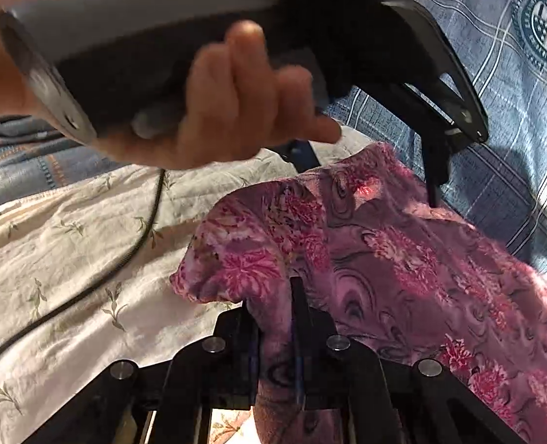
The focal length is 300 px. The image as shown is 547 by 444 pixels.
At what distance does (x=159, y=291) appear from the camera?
0.17m

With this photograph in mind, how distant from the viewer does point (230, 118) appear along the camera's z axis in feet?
0.29

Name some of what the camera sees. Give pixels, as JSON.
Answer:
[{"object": "black cable", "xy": [95, 284]}, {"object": "cream cloth", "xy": [44, 263]}]

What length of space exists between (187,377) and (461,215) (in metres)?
0.37

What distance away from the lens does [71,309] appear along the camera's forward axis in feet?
0.48

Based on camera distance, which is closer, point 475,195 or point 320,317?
point 320,317

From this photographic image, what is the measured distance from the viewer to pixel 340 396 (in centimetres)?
6.3

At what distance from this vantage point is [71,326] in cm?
14.2

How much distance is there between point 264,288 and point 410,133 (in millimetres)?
326

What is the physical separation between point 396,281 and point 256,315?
112 mm

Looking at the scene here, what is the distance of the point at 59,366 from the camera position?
0.12m

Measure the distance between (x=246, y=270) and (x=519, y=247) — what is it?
13.76 inches

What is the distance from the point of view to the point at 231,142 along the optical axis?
9.7 cm

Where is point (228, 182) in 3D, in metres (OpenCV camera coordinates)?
(-0.038, -0.033, 0.248)

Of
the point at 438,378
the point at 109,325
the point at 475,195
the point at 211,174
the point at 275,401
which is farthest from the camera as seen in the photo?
the point at 475,195

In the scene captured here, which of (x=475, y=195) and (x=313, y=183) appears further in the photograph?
(x=475, y=195)

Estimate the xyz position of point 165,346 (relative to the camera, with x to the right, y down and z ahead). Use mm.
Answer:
(-58, 68, 146)

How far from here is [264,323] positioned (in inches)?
3.57
